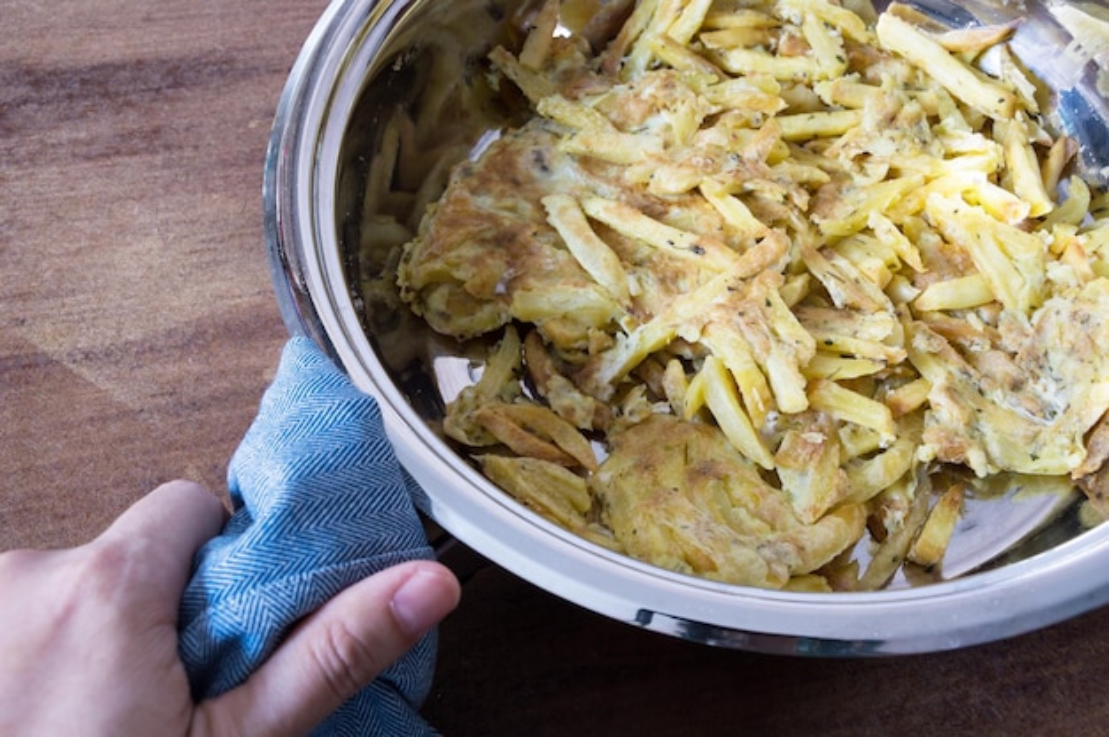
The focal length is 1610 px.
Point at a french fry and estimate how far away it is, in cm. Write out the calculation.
Position in the image: (946, 68)
Edge pixels: (879, 22), (1012, 114)
Size in pixels = √((1012 - 879)² + (114 - 22)²) = 162 px
Physical size ≈ 6.3 cm
Depth = focal length · physical size / size in pixels = 1610 · 6.3 / 162 = 62.6 cm
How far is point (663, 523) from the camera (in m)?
0.489
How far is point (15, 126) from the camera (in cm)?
66.9
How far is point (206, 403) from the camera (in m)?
0.587
